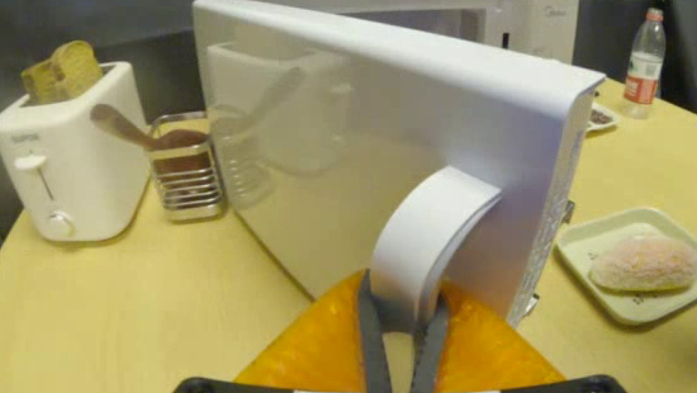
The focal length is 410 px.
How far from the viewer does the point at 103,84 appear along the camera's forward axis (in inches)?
15.99

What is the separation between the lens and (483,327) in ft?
0.360

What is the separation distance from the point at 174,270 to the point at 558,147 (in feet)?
1.310

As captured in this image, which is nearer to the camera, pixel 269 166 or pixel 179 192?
pixel 269 166

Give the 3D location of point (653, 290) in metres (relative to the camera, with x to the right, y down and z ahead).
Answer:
(0.286, 0.127, 0.308)

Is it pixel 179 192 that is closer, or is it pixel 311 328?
pixel 311 328

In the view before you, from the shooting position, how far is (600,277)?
1.073 feet

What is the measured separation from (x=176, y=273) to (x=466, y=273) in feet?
1.117

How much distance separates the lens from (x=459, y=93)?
112 mm

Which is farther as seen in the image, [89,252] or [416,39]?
[89,252]

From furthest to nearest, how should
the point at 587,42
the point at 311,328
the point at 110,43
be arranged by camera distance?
the point at 587,42, the point at 110,43, the point at 311,328

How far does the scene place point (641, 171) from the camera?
0.491 m

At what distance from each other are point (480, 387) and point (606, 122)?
715mm

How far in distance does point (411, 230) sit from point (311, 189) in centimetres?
12.1

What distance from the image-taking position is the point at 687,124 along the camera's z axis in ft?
1.938

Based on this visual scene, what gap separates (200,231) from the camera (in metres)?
0.455

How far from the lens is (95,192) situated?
0.387 meters

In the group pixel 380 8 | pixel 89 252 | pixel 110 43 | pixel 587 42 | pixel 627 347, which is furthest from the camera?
pixel 587 42

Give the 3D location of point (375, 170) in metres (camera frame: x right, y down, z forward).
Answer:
(0.011, -0.012, 0.164)

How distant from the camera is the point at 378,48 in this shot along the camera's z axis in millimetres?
134

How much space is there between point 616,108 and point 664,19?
1.659ft

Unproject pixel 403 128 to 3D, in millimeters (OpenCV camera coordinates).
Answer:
(19, -27, 138)

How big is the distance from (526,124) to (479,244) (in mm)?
52
